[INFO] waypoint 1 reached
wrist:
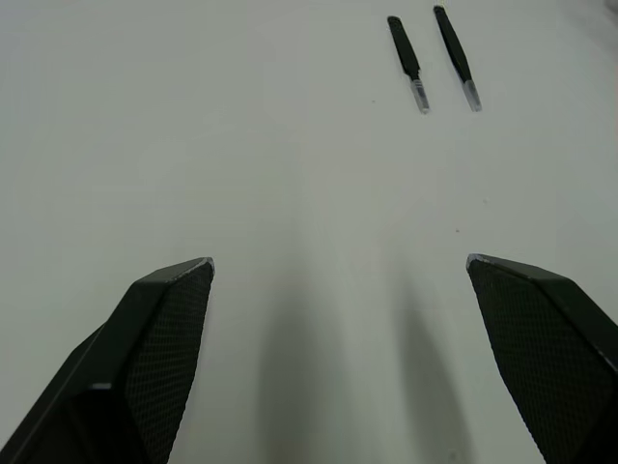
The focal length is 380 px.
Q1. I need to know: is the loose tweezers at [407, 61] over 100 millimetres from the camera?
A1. Yes.

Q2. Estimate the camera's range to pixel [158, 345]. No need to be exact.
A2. 66 millimetres.

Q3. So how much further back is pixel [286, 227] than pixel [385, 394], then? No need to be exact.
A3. 32 millimetres.

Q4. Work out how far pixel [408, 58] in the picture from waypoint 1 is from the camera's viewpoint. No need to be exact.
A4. 223 millimetres.

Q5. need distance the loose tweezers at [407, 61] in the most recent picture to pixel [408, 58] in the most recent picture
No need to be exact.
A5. 3 millimetres.

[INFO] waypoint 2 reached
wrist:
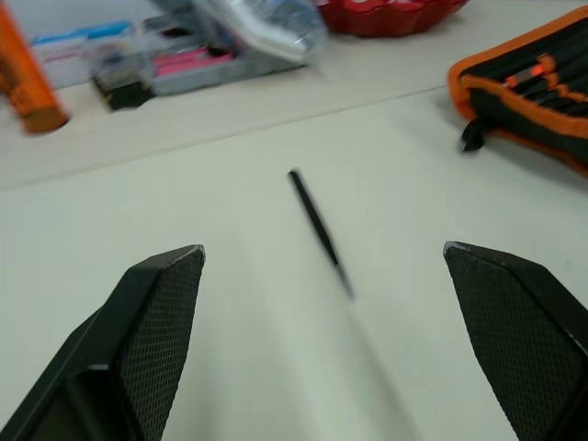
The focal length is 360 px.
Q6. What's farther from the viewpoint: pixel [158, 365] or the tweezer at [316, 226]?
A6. The tweezer at [316, 226].

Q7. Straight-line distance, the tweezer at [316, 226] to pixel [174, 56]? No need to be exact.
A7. 321 millimetres.

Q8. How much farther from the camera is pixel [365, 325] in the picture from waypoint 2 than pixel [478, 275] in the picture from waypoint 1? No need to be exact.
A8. 77 millimetres.

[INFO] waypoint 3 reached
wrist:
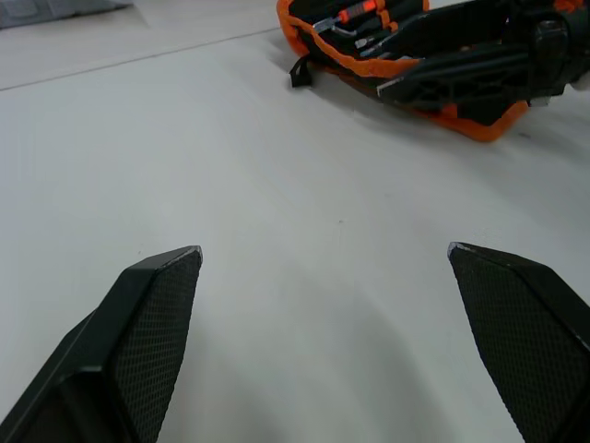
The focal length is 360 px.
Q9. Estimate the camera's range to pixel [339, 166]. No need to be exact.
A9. 200 millimetres.

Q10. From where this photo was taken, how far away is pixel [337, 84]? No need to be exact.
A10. 262 millimetres.

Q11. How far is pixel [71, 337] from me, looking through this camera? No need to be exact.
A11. 62 millimetres.

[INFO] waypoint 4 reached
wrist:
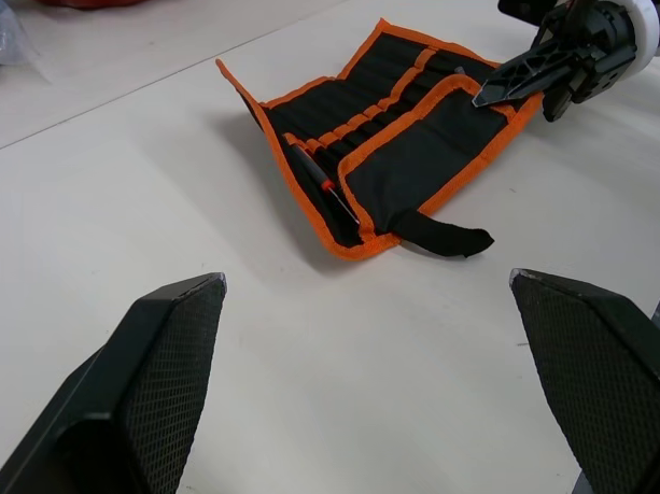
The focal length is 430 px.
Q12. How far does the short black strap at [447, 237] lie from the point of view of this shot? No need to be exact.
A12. 247 millimetres.

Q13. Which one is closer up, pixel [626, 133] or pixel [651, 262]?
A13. Pixel [651, 262].

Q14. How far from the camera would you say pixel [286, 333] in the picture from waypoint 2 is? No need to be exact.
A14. 173 millimetres.

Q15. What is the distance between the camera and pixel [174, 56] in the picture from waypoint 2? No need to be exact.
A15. 427 millimetres.

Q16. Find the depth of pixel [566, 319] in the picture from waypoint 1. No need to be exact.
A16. 63 millimetres.

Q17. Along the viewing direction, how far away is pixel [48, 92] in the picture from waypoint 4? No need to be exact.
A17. 347 millimetres.

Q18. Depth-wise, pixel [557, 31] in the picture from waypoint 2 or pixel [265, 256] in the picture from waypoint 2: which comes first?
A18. Pixel [265, 256] in the picture from waypoint 2.

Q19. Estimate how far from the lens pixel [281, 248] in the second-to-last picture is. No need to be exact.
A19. 159 millimetres.

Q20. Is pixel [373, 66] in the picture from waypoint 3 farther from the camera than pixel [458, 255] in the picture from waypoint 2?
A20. Yes.

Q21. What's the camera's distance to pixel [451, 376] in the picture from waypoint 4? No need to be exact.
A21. 196 millimetres.

